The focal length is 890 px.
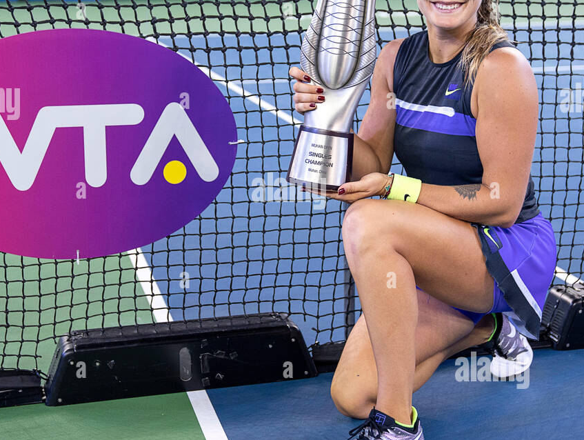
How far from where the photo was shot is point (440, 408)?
334 cm

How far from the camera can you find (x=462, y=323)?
322 cm

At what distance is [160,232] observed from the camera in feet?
11.3

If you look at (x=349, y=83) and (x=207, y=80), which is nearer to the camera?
(x=349, y=83)

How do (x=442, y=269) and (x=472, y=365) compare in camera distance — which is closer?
(x=442, y=269)

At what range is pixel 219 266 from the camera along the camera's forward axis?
4623mm

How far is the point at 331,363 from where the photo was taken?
3.63m

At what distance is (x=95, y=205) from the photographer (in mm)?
3334

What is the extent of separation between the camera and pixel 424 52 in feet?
10.1

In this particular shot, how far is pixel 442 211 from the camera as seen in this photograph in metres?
2.87

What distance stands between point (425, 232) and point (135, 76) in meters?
1.23

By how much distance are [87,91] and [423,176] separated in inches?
48.9

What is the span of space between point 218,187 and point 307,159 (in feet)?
2.45

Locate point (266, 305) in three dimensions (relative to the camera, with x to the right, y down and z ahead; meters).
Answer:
(-0.12, 0.41, 4.21)

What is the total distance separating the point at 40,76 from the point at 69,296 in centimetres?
146

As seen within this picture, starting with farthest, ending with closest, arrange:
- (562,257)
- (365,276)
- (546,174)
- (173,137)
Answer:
1. (546,174)
2. (562,257)
3. (173,137)
4. (365,276)

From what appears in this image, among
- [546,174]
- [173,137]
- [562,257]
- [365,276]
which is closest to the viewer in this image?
[365,276]

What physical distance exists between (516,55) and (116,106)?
1423 mm

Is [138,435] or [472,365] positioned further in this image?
[472,365]

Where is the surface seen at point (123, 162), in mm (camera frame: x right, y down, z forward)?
(-625, -214, 3295)

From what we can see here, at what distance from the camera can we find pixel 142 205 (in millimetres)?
3387

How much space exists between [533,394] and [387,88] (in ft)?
4.30

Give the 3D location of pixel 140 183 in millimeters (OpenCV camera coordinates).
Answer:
(-572, -136, 3346)
